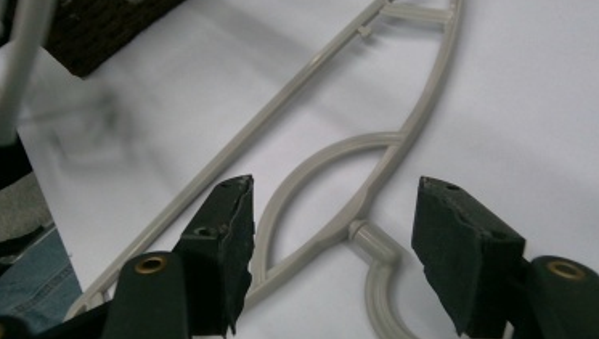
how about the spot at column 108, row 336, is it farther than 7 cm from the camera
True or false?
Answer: false
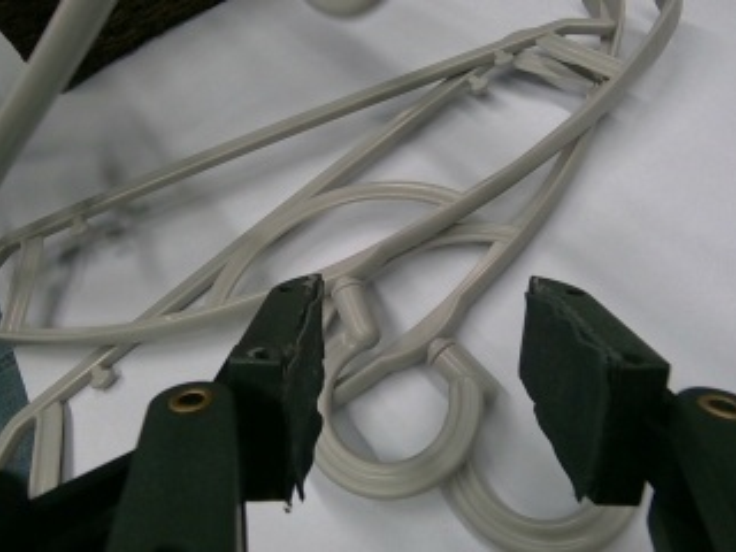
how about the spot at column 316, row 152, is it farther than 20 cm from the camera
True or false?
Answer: true
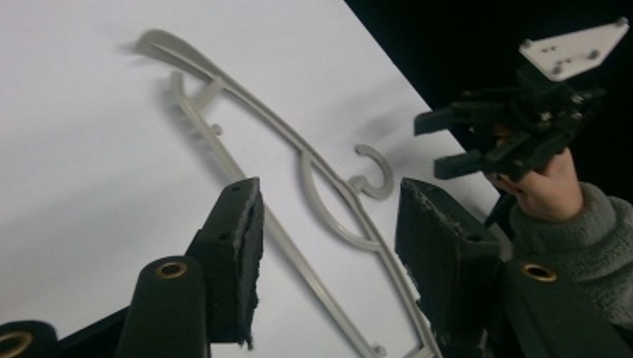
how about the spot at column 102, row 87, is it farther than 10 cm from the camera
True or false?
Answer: true
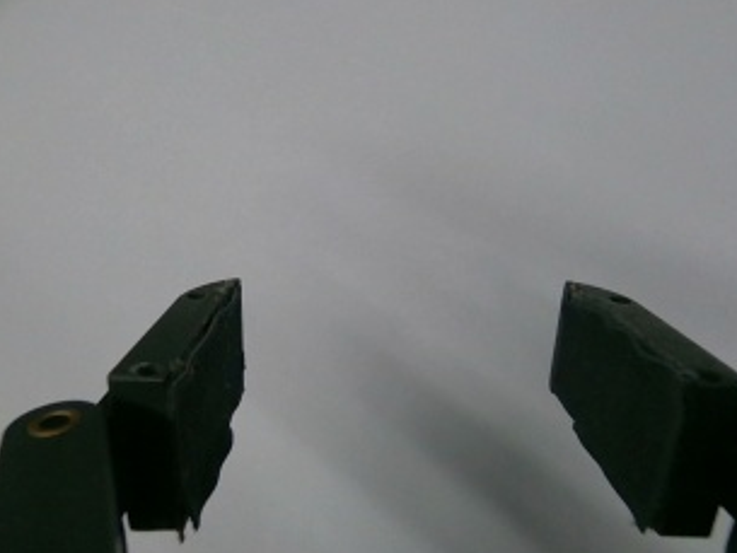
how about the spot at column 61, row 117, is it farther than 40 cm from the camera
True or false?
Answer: false
